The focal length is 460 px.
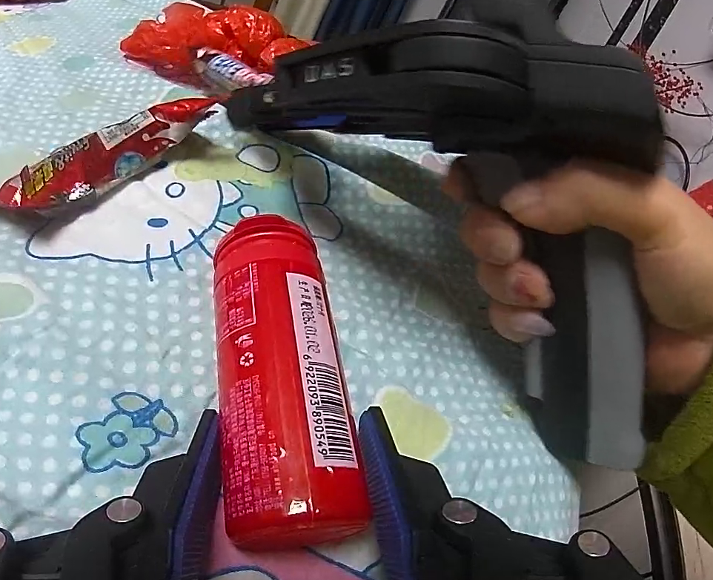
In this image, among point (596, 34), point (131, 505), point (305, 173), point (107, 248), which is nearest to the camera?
point (131, 505)

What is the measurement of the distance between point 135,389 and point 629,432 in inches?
6.13

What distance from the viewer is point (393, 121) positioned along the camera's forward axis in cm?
14.6

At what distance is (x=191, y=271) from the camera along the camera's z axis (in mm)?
146

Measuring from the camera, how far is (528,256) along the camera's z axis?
5.69 inches

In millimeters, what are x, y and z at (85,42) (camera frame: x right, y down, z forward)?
(-169, -168, 229)

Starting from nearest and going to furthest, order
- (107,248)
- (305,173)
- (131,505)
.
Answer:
(131,505), (107,248), (305,173)

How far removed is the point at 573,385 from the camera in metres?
0.14

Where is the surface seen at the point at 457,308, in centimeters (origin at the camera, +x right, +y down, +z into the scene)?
(4.5, 0.8, 19.7)

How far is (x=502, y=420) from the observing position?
0.16 metres

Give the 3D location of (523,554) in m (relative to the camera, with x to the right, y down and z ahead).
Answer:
(0.032, 0.046, 0.068)

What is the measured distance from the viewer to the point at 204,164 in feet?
0.62

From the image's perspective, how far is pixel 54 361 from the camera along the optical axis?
0.333 ft

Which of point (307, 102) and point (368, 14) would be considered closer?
point (307, 102)

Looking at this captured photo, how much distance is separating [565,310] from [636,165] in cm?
5.3

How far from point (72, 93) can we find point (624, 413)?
279 mm

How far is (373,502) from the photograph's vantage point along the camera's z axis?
91mm

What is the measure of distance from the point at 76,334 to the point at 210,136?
131 mm

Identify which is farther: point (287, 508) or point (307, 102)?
point (307, 102)

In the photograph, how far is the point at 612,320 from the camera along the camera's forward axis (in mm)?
131

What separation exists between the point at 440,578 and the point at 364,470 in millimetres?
39

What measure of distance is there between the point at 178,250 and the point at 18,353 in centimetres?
6.7

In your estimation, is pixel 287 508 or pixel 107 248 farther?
pixel 107 248
